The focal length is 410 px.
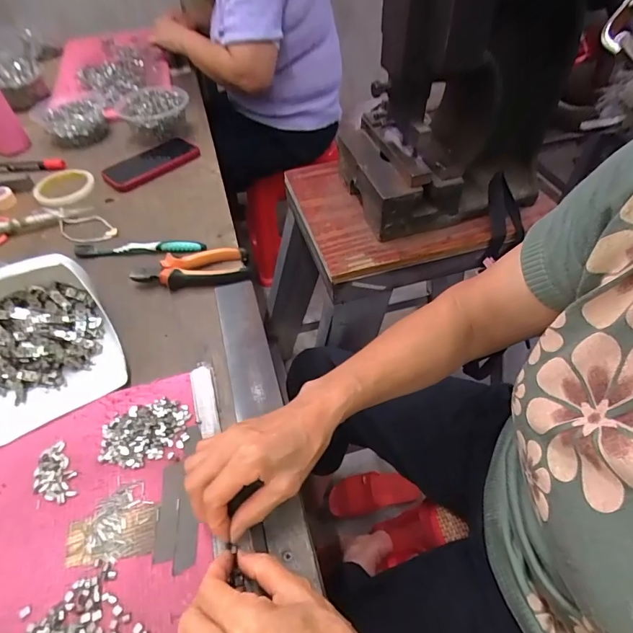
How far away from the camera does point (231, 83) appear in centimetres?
106.8

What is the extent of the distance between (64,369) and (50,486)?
0.129m

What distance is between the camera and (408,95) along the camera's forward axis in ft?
1.812

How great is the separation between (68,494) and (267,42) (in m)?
1.059

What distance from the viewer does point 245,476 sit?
0.302m

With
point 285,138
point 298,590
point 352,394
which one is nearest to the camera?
point 298,590

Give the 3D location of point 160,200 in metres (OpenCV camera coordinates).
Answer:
(-0.247, -0.184, 0.645)

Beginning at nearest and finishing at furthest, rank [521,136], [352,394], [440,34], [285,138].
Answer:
[352,394], [440,34], [521,136], [285,138]

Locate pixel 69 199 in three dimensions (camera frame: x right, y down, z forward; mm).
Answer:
(-411, -195, 678)

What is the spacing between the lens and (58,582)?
0.324m

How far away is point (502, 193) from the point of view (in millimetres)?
648

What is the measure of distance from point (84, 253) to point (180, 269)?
17.0 cm

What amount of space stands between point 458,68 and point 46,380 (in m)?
0.600

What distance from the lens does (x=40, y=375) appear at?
440mm

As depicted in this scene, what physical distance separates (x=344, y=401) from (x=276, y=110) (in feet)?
3.224

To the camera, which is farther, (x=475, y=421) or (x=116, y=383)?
(x=475, y=421)

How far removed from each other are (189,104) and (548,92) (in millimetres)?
650

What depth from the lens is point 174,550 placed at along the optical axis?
1.102 ft

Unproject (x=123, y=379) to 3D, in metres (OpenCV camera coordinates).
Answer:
(-0.210, 0.069, 0.442)

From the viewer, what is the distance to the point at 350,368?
1.271ft

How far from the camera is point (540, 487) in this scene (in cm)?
31.8

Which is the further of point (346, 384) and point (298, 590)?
point (346, 384)
